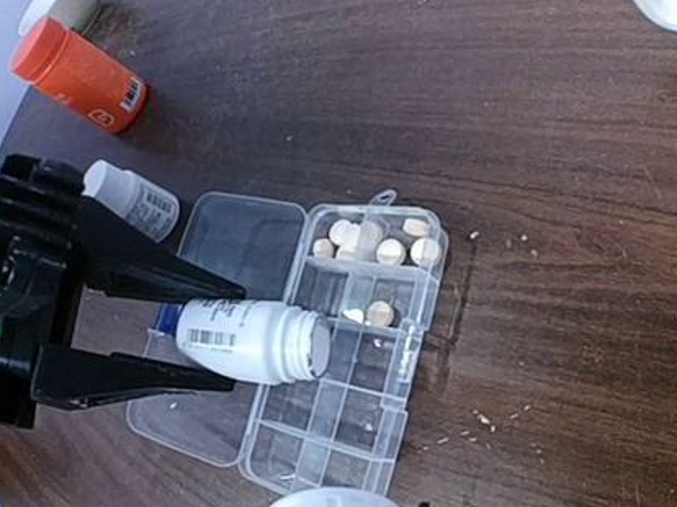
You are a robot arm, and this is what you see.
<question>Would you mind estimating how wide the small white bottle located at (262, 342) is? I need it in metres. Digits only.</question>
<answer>0.030</answer>
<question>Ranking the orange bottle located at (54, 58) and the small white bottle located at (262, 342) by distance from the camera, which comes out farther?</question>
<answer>orange bottle</answer>
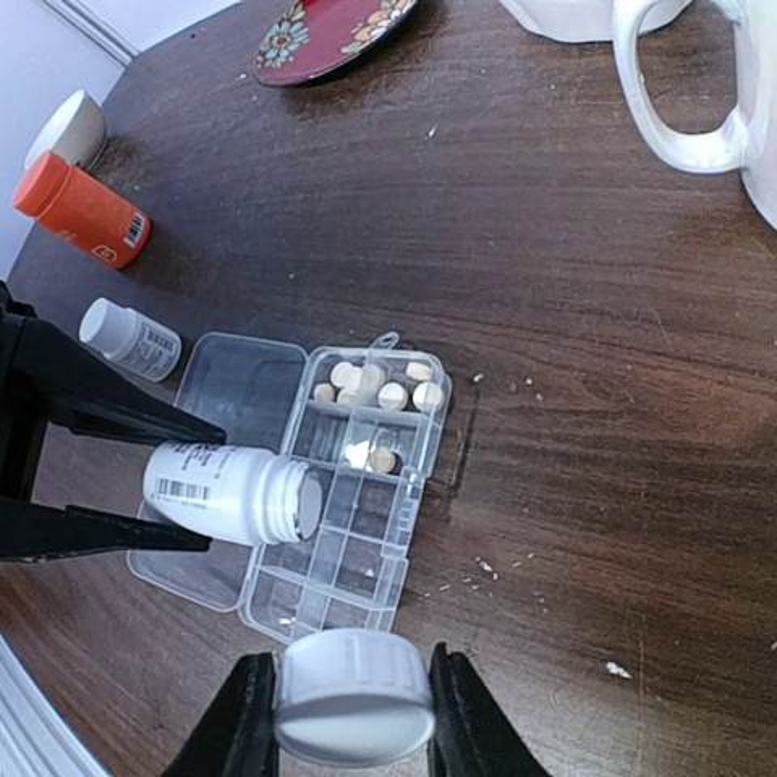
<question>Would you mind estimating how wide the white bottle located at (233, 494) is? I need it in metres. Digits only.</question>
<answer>0.031</answer>
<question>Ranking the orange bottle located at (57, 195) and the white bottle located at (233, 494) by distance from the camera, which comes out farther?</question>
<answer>orange bottle</answer>
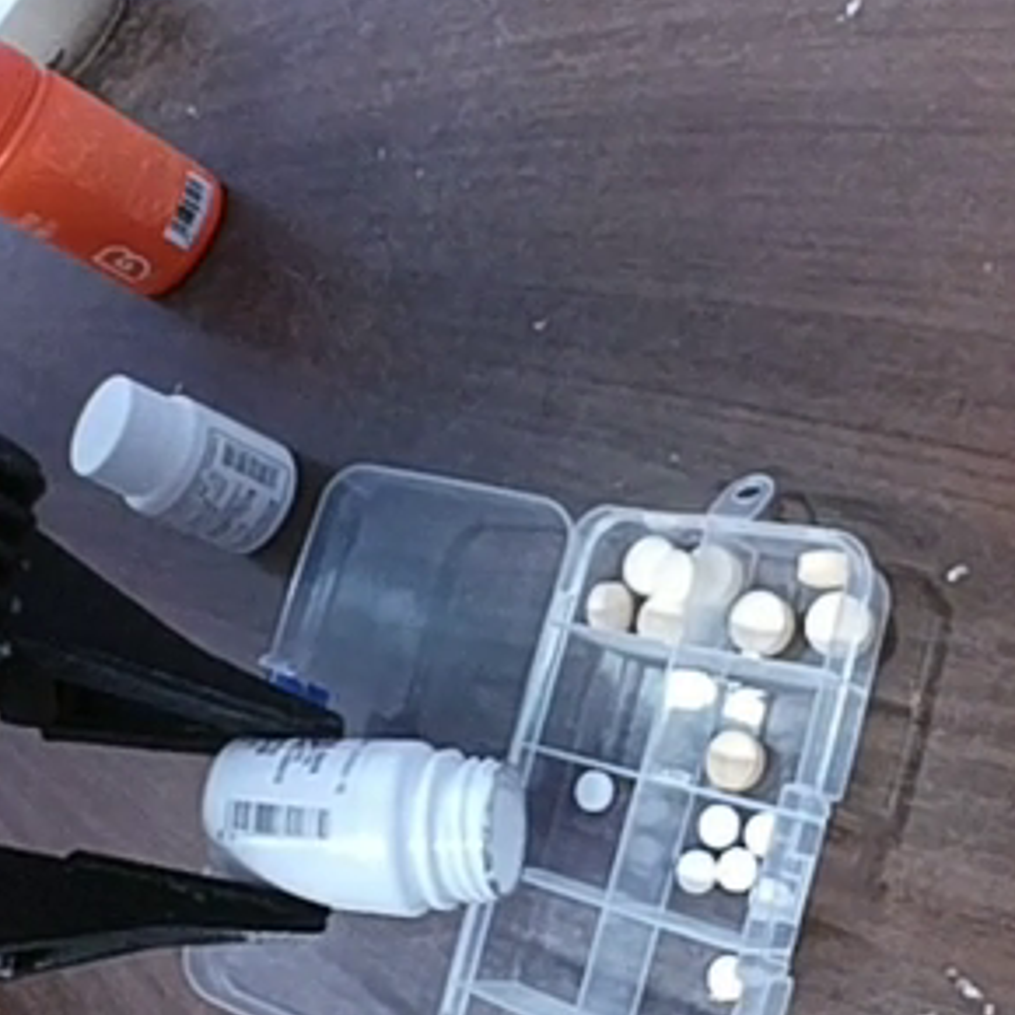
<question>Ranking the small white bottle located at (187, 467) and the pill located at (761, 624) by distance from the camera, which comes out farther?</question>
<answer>small white bottle</answer>
